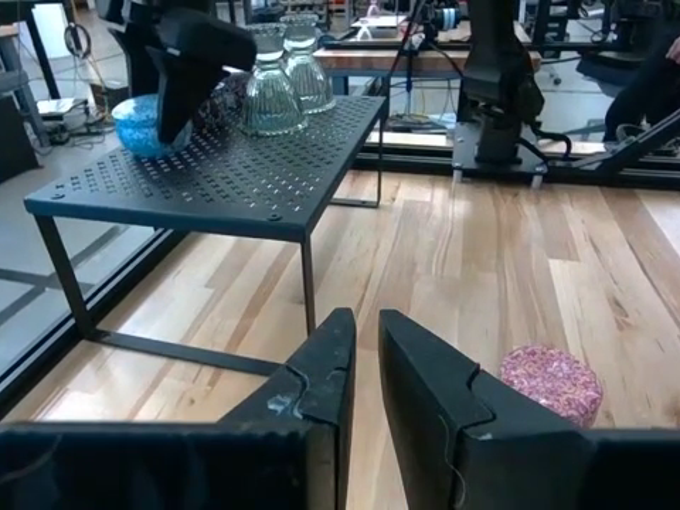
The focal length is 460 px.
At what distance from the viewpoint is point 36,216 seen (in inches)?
12.90

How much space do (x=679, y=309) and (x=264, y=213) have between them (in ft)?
1.235

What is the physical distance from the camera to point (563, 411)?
10.84 inches

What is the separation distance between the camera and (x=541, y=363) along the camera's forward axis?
308 mm

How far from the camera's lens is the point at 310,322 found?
12.61 inches

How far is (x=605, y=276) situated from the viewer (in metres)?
0.455

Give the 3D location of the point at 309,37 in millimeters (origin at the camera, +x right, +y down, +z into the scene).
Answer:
(-32, -228, 481)

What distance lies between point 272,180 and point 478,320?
0.215 m

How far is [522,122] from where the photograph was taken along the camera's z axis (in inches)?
24.59

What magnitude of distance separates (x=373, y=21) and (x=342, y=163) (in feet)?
5.499

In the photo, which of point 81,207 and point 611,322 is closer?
point 81,207

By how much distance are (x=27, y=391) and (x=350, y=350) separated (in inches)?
14.34

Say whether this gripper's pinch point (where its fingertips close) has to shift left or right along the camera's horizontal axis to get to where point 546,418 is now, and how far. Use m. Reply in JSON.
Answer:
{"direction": "right", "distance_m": 0.020}

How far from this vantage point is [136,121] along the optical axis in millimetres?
368

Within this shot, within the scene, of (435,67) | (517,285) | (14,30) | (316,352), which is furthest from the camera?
(14,30)

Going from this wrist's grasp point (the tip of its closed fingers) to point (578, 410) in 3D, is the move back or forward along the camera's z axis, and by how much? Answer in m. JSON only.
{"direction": "forward", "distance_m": 0.168}

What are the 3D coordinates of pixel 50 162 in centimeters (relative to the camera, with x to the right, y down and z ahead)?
(-214.0, -68.6, 330.5)

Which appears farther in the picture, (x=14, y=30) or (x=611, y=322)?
(x=14, y=30)

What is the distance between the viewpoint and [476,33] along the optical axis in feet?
1.892

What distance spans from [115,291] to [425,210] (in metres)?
0.369

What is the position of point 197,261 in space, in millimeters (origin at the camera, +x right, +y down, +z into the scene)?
(-156, 7, 496)

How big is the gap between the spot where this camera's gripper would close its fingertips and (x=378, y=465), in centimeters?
21.4

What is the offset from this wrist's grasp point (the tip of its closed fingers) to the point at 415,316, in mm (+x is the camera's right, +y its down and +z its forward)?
(60, 35, 301)

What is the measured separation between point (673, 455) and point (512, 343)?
369 millimetres

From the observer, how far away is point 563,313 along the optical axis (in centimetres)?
41.1

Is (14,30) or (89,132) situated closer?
(14,30)

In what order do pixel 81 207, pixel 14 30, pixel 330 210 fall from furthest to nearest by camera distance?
pixel 14 30, pixel 330 210, pixel 81 207
